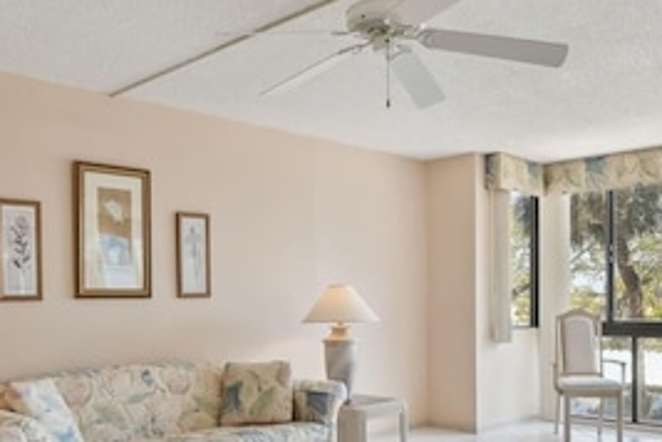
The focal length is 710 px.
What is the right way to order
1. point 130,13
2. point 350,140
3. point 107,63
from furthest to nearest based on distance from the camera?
point 350,140 > point 107,63 > point 130,13

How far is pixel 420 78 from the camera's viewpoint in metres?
3.01

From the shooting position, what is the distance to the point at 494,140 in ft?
19.5

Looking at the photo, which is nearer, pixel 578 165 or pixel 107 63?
pixel 107 63

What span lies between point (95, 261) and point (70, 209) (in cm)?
34

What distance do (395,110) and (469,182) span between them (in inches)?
69.6

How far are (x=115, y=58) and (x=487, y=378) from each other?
4243mm

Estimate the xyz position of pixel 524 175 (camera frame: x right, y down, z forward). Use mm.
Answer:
(1765, -386, 6664)

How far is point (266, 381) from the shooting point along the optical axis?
4.43 metres

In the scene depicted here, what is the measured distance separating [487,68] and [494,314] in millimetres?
2987

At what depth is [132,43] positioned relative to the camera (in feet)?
12.0

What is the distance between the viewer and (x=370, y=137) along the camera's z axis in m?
5.82

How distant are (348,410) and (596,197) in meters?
3.64

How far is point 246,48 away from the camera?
375 centimetres

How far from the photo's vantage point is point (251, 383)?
441 cm

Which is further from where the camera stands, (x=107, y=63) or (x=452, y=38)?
(x=107, y=63)

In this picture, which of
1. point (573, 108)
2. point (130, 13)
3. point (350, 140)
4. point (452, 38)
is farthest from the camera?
point (350, 140)

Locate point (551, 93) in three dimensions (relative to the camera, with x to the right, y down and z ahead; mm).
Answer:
(1375, -772, 4616)

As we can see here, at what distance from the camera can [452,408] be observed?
6349mm

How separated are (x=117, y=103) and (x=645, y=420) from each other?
17.4 feet

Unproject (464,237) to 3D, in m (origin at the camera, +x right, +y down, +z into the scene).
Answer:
(1.20, 0.17, 6.46)

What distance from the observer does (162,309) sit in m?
4.66
